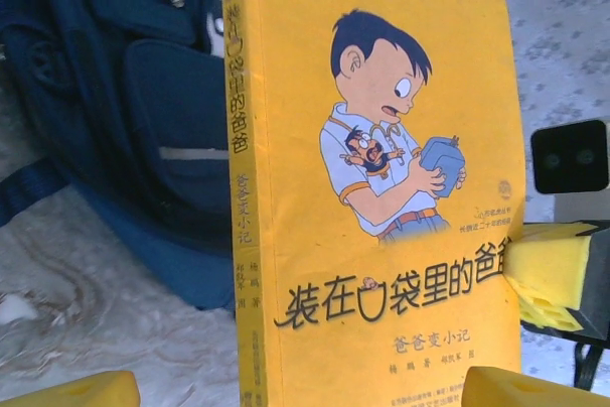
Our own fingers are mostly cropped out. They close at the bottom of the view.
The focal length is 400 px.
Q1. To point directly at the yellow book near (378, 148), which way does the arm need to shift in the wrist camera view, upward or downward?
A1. up

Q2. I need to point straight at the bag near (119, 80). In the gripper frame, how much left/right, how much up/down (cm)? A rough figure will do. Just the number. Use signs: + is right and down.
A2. [-13, -5]

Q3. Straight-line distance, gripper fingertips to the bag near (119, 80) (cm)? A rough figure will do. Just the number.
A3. 29

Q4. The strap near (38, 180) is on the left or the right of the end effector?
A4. left

